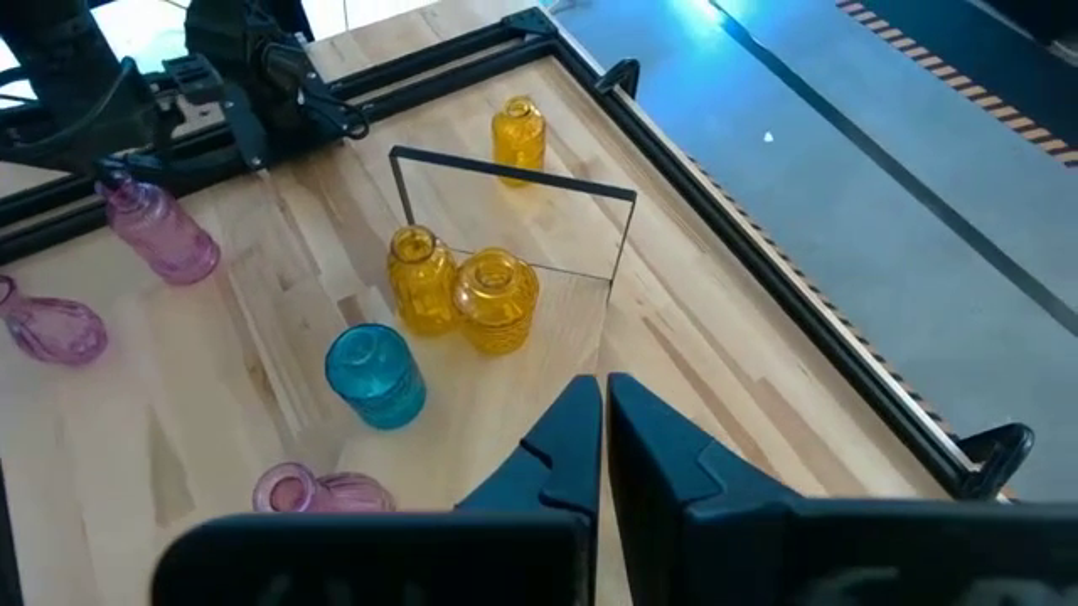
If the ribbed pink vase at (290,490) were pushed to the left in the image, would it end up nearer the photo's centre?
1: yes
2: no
2
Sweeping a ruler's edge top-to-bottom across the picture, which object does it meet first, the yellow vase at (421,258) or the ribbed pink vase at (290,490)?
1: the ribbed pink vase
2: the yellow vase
2
